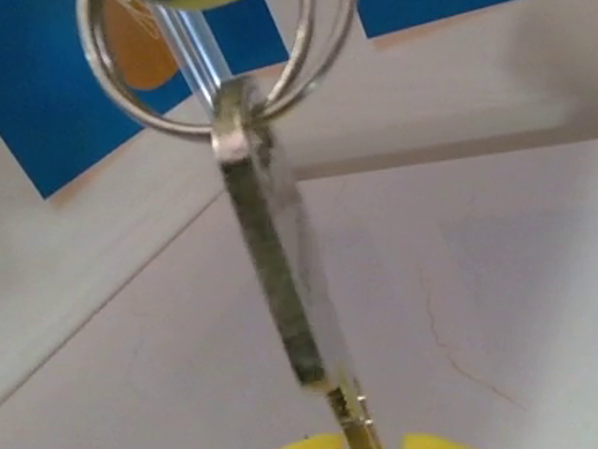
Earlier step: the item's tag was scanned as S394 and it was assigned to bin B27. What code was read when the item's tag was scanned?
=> The tag was scanned as S394.
I'd like to know which is nearer the camera: the spot at (525, 256) or the spot at (148, 388). Format: JSON
=> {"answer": "spot at (525, 256)"}
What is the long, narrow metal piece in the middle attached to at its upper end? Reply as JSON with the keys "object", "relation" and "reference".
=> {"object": "long narrow metal piece", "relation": "attached to", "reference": "metal ring"}
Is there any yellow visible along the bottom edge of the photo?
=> Yes, there is yellow at the bottom edge.
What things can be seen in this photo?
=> Metal rings, a blurry metal piece hanging from them, a pale surface with a thin crack-like line, blue patches at the top, and bits of yellow at the bottom edge.
Could you work out the distance between the spot at (52, 88) and the point @ (282, 274)? I need it in centimetres. Format: JSON
=> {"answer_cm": 69.7}
